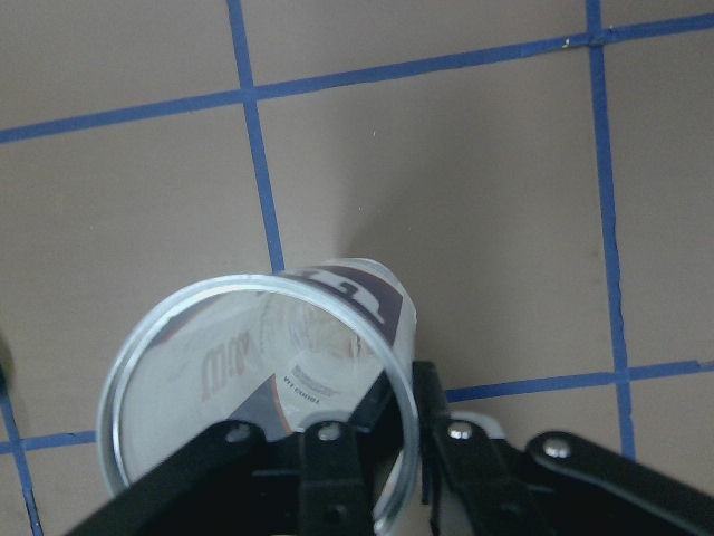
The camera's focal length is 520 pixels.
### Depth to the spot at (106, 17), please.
Around 14.6 in

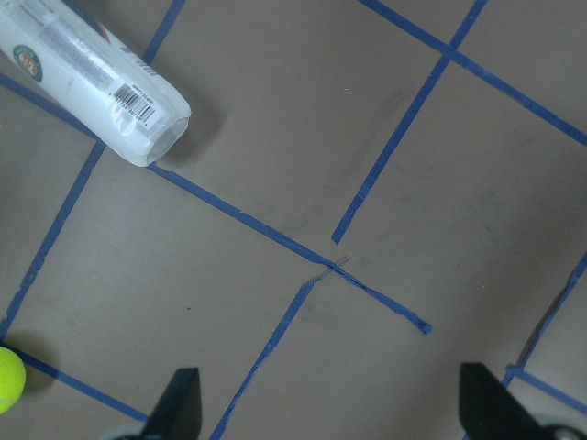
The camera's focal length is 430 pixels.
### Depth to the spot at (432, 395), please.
Around 17.9 in

